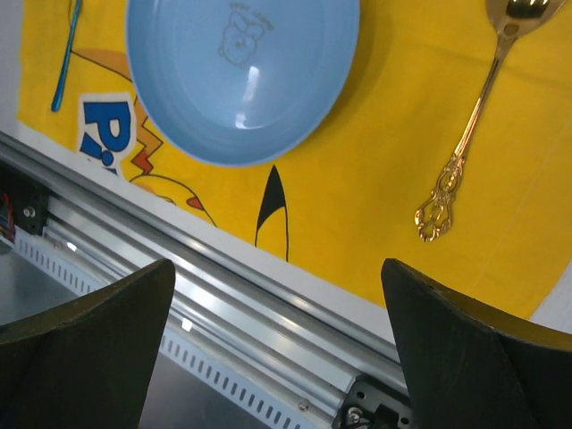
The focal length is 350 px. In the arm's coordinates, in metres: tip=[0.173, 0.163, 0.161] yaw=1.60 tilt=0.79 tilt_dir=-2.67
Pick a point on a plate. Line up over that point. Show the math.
Plate: pixel (241, 71)
Going straight down, the gripper lands at: (350, 215)
Gap right in the image ≈ -0.092 m
Gap up in the image ≈ 0.113 m
Image right, in the arm's axes = (cos(yaw), sin(yaw)) = (cos(1.60), sin(1.60)) = (-0.029, 1.000)
Image up, in the arm's axes = (-sin(yaw), cos(yaw)) = (-1.000, -0.029)
Move = gap right × image right + gap up × image up = -0.092 × (-0.029, 1.000) + 0.113 × (-1.000, -0.029) = (-0.110, -0.095) m
Goal = tip + move = (0.173, 0.163) + (-0.110, -0.095) = (0.063, 0.068) m
Distance to move = √((-0.110)² + (-0.095)²) = 0.145 m
Lined up already (within 0.02 m)? 0.145 ≥ 0.02, so no
